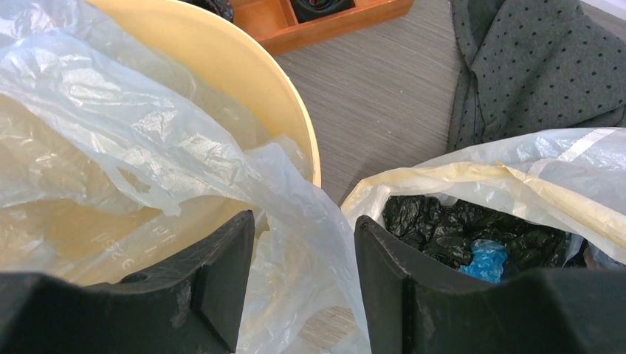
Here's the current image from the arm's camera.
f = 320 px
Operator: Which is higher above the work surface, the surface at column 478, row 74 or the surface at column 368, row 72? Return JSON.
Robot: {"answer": "surface at column 478, row 74"}
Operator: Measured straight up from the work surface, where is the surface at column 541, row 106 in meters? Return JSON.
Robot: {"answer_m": 0.062}
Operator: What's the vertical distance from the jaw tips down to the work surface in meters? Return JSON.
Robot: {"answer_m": 0.283}
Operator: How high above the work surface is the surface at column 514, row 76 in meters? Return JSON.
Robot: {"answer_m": 0.032}
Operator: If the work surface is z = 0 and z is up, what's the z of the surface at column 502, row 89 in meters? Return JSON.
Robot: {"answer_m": 0.025}
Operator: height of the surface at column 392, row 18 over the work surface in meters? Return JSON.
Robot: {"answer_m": 0.000}
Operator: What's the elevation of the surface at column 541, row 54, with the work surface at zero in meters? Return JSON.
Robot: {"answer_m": 0.058}
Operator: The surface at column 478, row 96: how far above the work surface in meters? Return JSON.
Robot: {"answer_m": 0.031}
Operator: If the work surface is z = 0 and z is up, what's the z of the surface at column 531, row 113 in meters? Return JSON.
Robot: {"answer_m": 0.056}
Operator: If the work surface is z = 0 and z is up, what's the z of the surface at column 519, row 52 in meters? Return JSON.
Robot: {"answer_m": 0.043}
